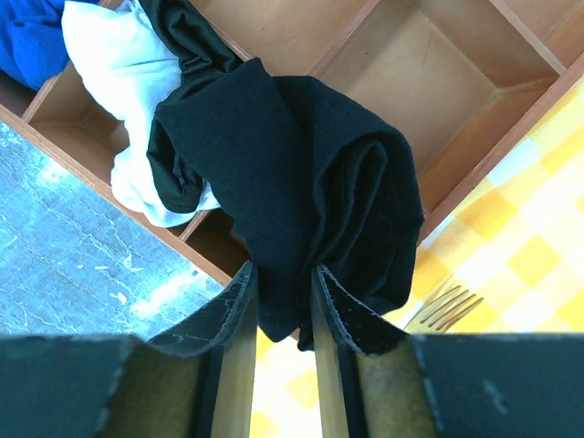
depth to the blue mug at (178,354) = Not found
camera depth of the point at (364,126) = 122 mm
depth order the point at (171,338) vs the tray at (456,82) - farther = The tray at (456,82)
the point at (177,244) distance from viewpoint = 169 mm
